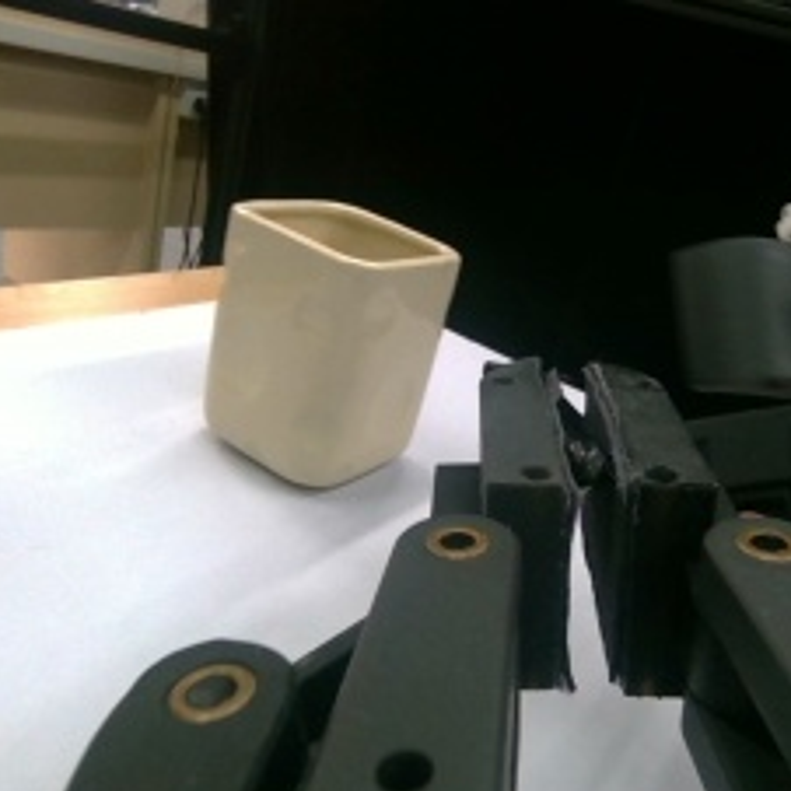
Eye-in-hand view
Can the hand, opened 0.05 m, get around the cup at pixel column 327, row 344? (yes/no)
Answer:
no
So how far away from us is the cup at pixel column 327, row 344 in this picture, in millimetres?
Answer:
305
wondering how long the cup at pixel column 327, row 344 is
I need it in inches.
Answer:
5.3
